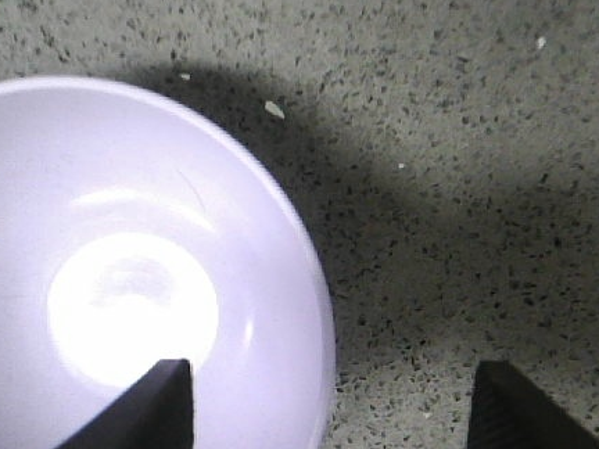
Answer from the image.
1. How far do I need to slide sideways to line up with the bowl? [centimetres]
Best guess: 7.7 cm left.
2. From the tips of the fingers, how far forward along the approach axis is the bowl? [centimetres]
10.3 cm from the fingertips.
